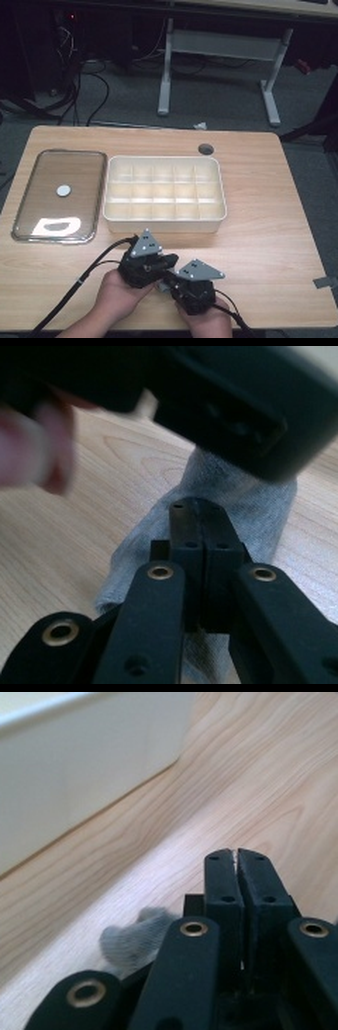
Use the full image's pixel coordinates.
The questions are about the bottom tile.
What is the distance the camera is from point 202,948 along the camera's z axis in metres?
0.063

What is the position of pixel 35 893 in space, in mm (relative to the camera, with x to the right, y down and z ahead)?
(-62, 15, 162)

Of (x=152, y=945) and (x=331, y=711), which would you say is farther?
(x=331, y=711)

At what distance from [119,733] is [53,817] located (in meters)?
0.051

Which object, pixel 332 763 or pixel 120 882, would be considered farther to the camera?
pixel 332 763

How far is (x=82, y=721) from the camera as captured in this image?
0.455ft

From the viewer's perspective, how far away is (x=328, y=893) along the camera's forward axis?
18.2 cm

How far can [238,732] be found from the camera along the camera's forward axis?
0.899 ft

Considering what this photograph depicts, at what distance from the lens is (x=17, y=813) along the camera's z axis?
143 mm

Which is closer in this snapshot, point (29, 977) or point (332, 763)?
point (29, 977)

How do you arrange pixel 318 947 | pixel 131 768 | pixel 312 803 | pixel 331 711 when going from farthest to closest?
pixel 331 711
pixel 312 803
pixel 131 768
pixel 318 947

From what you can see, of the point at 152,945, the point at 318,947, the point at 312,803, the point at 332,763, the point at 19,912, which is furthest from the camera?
the point at 332,763

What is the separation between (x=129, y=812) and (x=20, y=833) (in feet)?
0.220

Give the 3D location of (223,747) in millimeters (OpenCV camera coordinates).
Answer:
(44, -90, 257)

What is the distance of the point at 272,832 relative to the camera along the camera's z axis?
0.206 metres

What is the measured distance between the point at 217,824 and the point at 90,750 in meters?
0.088

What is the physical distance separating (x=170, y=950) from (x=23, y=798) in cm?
10.6

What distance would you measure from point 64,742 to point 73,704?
16 mm

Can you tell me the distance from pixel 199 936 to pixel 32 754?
10.2 centimetres

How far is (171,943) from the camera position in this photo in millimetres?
65

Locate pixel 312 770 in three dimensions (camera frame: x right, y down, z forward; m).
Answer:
(0.116, -0.074, 0.255)

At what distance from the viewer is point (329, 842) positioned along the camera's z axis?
0.207 m

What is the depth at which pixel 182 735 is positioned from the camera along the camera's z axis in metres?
0.215
